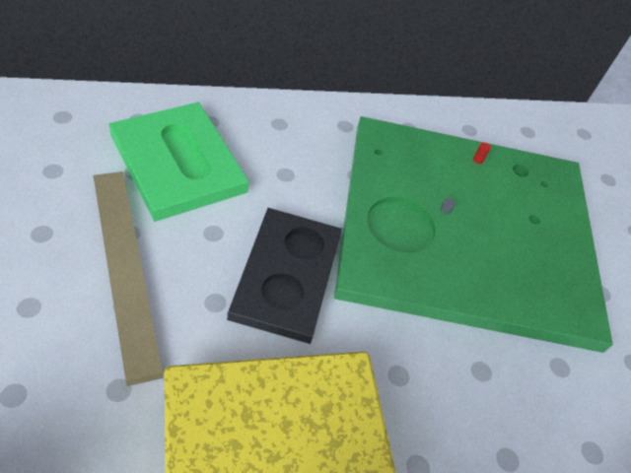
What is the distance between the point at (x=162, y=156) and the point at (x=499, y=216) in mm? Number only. 223
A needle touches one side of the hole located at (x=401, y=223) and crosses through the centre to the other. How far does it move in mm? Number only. 44
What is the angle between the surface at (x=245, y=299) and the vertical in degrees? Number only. 90
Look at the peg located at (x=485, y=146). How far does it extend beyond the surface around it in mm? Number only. 14
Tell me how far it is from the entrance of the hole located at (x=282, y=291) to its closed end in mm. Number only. 5
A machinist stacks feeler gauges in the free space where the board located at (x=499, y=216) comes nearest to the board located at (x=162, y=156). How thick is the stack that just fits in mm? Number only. 65
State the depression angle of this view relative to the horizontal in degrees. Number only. 52
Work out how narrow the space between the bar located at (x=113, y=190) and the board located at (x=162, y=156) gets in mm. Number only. 5
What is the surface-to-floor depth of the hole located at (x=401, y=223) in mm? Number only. 5
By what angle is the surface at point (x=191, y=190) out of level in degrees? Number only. 0
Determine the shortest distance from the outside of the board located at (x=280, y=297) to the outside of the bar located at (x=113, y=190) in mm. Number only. 39
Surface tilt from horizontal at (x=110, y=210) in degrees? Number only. 0
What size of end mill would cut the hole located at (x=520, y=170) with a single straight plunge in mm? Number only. 12
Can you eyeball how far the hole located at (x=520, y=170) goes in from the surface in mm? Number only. 8
